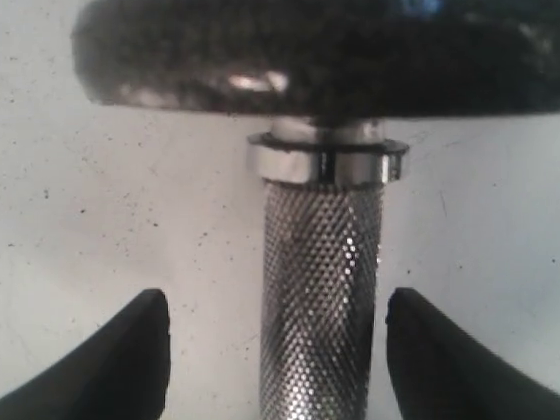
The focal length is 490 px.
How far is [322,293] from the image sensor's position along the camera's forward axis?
94mm

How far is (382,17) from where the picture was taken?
5.2 centimetres

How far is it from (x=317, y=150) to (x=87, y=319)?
0.314 ft

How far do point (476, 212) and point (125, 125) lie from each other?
0.121 metres

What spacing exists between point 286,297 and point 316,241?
0.013 metres

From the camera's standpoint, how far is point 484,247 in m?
0.178

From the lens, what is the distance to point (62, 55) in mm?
128

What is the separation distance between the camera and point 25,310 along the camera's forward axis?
13.9 centimetres

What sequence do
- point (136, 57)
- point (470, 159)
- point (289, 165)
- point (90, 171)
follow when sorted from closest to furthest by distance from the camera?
point (136, 57), point (289, 165), point (90, 171), point (470, 159)

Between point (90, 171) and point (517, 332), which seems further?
point (517, 332)

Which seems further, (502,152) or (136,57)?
(502,152)

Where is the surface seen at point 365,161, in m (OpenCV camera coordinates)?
(0.015, -0.008, 0.085)

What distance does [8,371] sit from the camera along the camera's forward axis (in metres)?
0.141

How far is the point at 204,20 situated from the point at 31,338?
4.74 inches

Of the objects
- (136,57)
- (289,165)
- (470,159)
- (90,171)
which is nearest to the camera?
(136,57)

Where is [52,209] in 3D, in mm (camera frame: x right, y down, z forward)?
(-62, 0, 135)

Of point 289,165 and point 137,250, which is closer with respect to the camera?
point 289,165

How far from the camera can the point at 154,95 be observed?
6.0 centimetres

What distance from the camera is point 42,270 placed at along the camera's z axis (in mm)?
138

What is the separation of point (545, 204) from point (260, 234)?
4.19 inches

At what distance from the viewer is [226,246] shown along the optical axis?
0.151 meters

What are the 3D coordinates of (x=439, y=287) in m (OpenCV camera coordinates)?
(0.056, 0.027, 0.177)

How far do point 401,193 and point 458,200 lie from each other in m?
0.022
